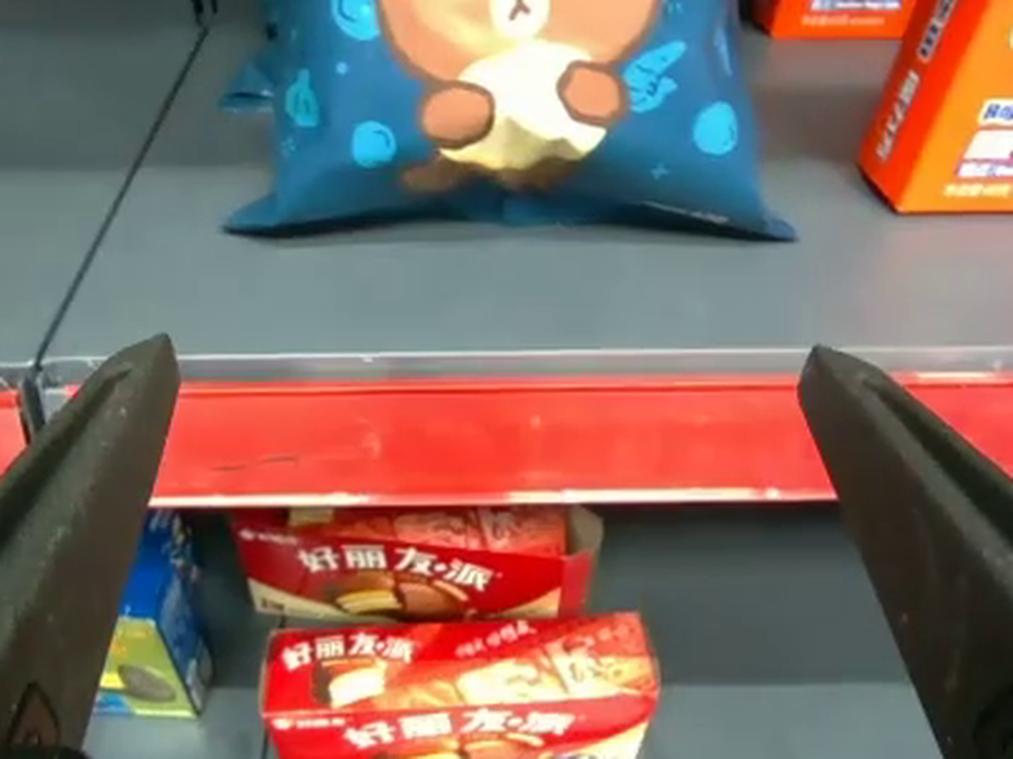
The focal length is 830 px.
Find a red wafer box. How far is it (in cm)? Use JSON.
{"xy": [466, 702], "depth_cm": 47.9}
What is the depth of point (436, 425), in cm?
24.3
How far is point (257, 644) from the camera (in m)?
0.618
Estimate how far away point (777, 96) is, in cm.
36.2
